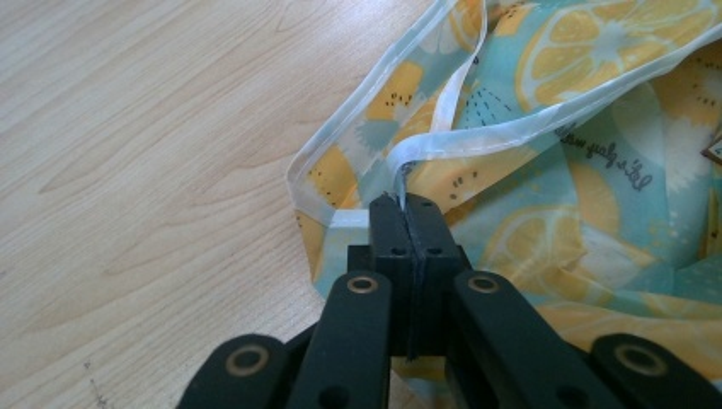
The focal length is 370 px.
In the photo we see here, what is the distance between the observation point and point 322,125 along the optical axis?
0.149 m

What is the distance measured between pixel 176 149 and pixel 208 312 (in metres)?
0.073

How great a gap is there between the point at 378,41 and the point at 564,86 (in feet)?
0.282

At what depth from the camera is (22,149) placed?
17.0cm

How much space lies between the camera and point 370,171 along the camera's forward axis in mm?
129

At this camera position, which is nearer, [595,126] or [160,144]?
[595,126]

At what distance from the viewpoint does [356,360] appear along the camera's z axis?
0.054 meters

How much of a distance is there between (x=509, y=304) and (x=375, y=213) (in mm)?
42

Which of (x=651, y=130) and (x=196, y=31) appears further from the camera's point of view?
(x=196, y=31)

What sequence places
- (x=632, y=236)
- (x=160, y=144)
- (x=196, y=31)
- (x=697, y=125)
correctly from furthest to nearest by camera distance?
(x=196, y=31) > (x=160, y=144) > (x=697, y=125) > (x=632, y=236)

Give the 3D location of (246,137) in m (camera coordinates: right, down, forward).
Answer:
(-0.048, -0.028, 0.155)

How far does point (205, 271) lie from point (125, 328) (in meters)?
0.033

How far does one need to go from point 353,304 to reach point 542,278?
0.055 meters

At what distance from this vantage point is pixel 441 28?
5.66 inches

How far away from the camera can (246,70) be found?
0.169 metres

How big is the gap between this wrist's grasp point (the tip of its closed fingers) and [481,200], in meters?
0.028

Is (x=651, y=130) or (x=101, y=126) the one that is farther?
(x=101, y=126)

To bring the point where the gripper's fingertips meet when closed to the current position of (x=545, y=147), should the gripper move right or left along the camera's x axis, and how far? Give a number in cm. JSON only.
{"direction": "right", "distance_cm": 4.2}

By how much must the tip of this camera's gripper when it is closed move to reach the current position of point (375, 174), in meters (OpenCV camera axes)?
(-0.005, -0.018, 0.013)

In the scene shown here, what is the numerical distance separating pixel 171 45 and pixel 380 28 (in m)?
0.105

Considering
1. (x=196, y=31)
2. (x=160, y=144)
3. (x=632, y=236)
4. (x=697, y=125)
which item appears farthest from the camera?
(x=196, y=31)

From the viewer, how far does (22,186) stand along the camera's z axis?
0.161m

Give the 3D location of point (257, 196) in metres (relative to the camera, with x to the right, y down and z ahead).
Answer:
(-0.040, -0.003, 0.142)

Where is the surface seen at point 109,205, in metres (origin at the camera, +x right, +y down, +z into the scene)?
(-0.103, 0.000, 0.151)

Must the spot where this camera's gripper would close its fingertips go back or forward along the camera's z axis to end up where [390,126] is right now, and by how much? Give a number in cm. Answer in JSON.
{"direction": "forward", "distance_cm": 2.2}

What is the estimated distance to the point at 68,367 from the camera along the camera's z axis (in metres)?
0.126

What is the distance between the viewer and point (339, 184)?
0.128 meters
